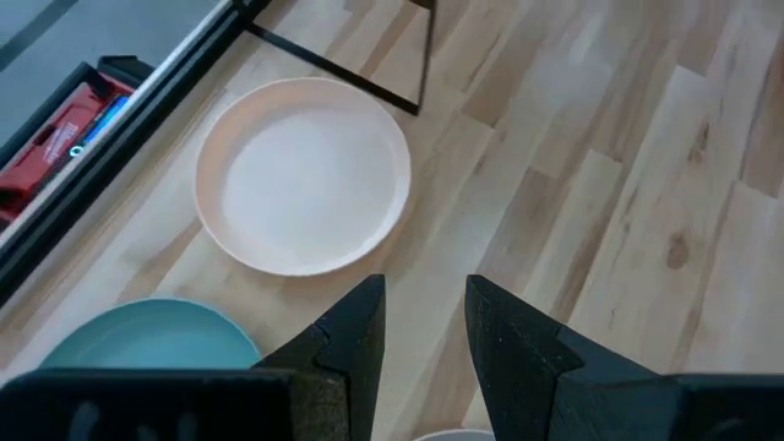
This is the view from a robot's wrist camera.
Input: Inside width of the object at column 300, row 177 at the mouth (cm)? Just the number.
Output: 17.8
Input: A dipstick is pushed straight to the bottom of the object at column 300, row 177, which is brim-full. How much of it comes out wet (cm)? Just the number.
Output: 1.6
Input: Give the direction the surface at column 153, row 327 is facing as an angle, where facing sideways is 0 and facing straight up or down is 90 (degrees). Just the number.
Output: 69
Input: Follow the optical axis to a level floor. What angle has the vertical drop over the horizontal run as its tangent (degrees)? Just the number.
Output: 72
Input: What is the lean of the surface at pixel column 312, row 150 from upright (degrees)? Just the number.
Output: 90
